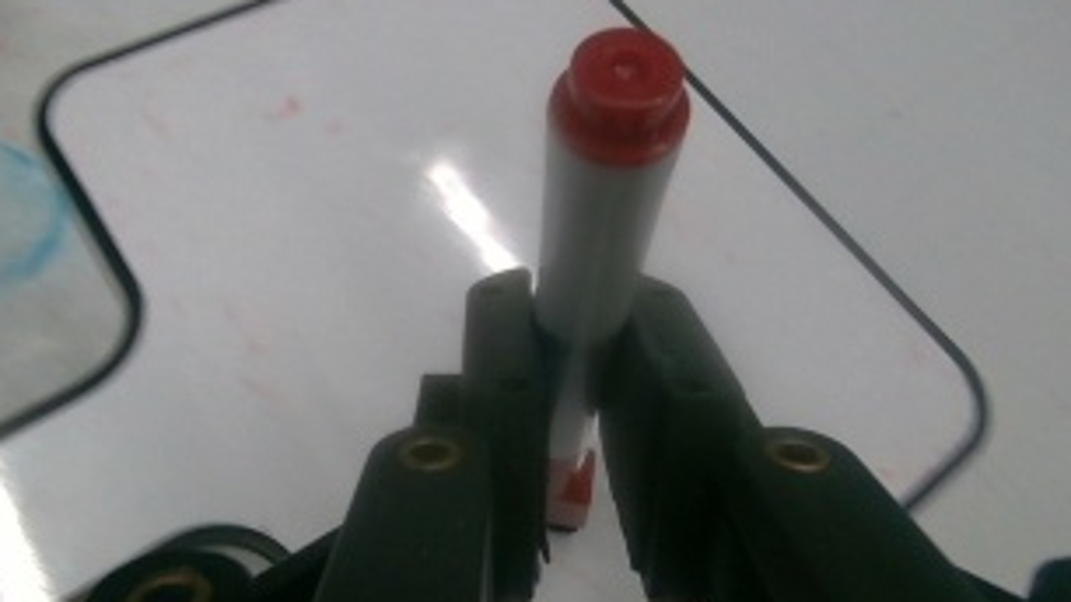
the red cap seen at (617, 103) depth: 6.5 cm
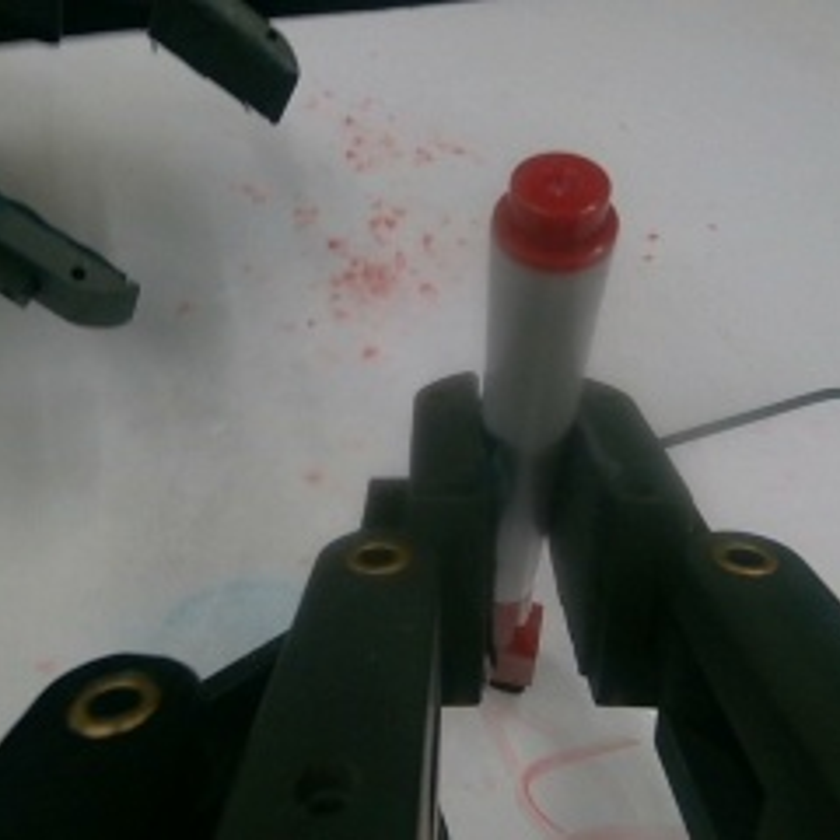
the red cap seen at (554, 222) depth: 6.8 cm
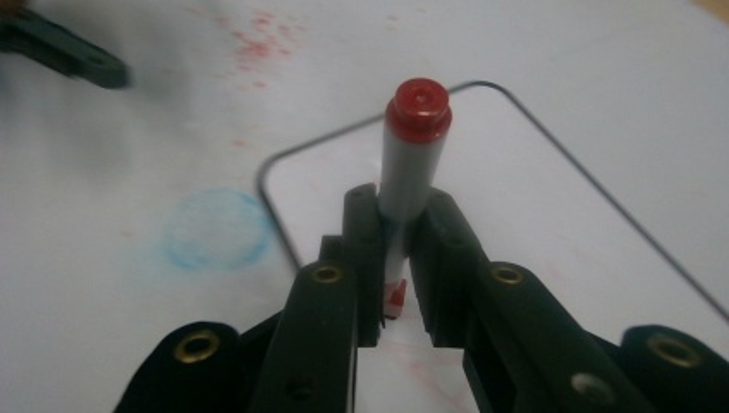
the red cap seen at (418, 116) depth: 6.7 cm
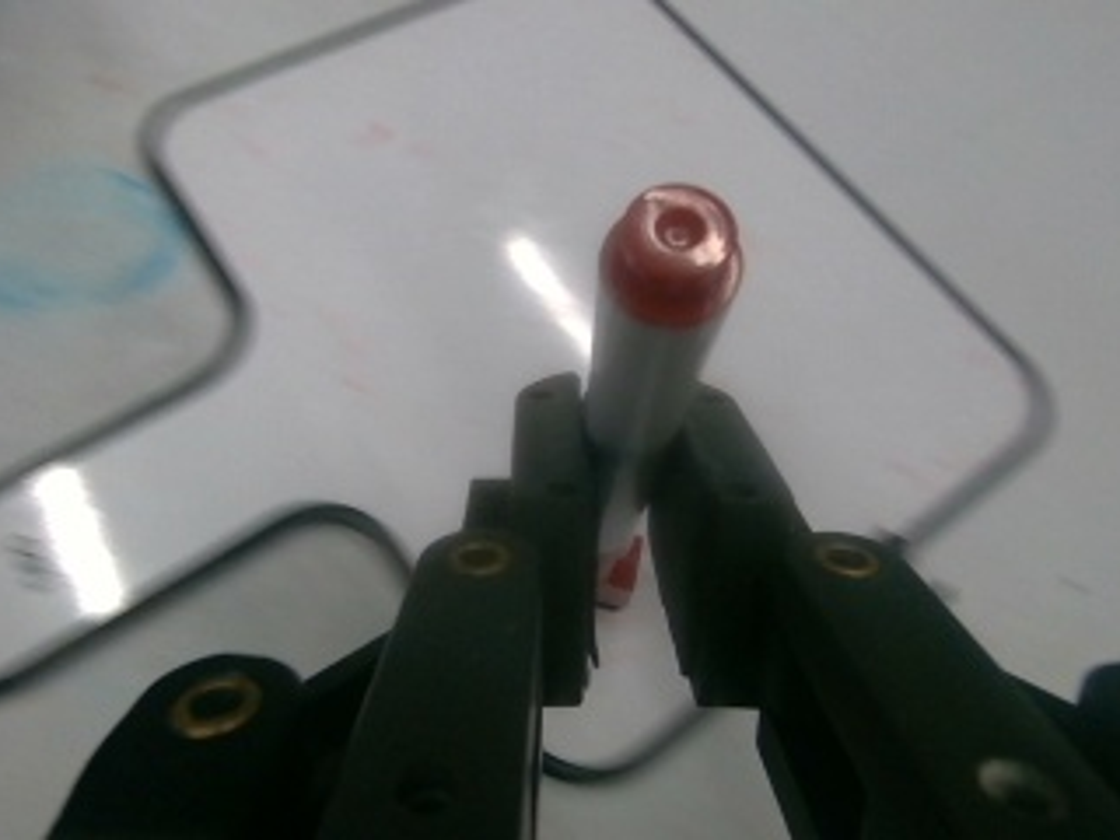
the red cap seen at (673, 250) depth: 6.8 cm
